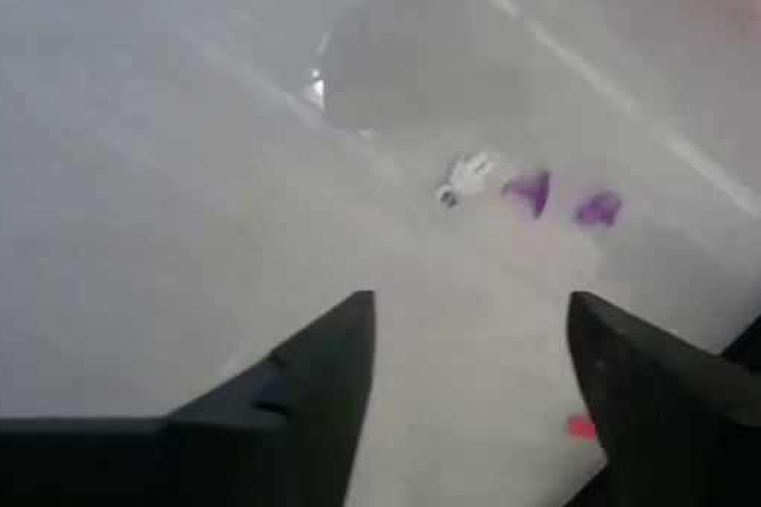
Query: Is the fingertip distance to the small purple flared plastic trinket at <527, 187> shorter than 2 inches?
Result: No.
